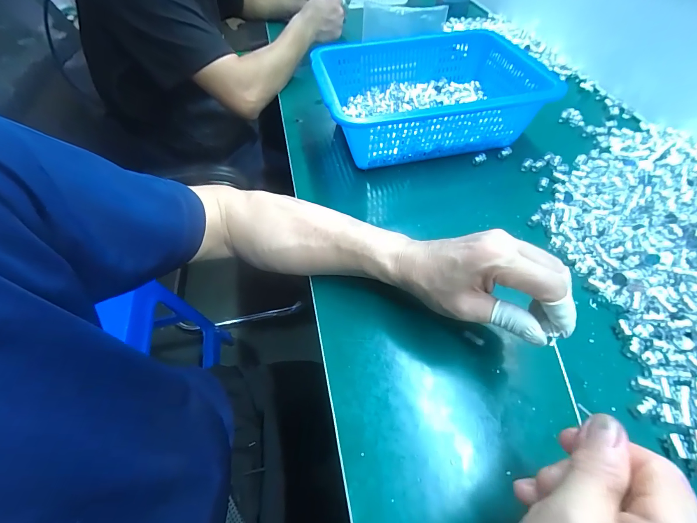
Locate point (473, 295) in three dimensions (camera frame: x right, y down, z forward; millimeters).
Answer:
(96, 27, 250)

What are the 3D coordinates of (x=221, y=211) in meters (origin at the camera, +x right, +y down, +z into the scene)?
(-0.130, -0.050, 0.339)

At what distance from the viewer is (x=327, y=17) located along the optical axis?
2.187ft

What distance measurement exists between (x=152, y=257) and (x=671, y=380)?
0.448 meters

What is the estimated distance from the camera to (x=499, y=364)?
0.294 m

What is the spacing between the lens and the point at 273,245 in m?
0.329

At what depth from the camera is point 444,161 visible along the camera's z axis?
18.88 inches

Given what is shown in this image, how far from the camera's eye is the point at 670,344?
0.942 feet

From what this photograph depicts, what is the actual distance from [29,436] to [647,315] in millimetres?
472

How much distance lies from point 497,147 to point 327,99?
258mm

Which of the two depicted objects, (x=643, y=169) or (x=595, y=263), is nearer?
(x=595, y=263)

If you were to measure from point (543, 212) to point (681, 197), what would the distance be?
13.2cm

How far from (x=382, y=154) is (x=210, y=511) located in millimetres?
449

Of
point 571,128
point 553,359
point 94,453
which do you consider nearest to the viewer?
point 94,453

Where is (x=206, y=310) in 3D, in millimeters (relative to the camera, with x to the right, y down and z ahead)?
(-497, 175, 1156)

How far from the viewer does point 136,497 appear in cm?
24.4

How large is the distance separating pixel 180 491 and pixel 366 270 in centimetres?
25.3

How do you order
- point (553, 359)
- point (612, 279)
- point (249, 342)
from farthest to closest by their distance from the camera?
point (249, 342)
point (612, 279)
point (553, 359)

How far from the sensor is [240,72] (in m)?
0.564

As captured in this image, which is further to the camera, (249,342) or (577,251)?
(249,342)

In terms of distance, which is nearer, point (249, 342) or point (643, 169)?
point (643, 169)

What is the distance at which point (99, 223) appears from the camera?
24.2 cm

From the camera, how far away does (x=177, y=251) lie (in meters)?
0.294
